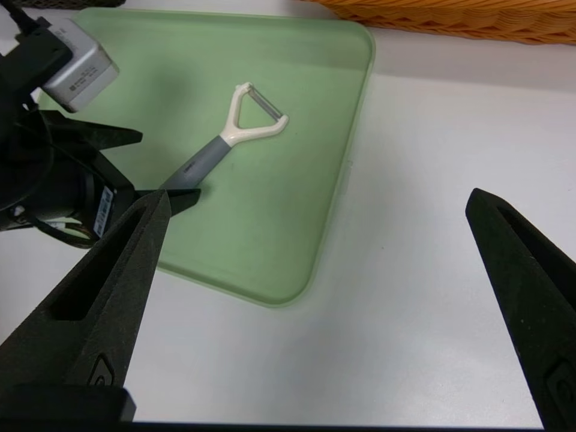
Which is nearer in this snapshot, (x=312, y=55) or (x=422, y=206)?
(x=422, y=206)

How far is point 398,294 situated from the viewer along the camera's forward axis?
308mm

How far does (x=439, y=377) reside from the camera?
0.29m

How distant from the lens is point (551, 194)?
0.959 ft

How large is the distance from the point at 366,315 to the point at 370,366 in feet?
0.13

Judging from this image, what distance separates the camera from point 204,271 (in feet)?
1.18

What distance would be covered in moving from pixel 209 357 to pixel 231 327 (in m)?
0.03

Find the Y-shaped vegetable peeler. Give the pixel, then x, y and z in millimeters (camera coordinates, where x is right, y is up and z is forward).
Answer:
[210,149], at (-72, 62, 366)

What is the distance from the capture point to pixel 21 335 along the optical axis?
67 millimetres

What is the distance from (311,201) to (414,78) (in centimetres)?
14.0

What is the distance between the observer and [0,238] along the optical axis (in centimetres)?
44.4

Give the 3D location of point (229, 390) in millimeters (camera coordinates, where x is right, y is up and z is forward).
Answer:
(-50, -150, 330)

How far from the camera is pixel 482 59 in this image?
1.079ft

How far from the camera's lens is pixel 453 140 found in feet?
1.05

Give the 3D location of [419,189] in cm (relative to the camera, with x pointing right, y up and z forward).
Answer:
(10.8, 2.1, 32.0)

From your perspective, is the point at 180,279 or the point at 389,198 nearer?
the point at 389,198

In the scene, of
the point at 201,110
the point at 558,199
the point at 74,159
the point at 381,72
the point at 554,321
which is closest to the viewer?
the point at 554,321

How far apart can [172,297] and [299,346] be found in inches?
5.09
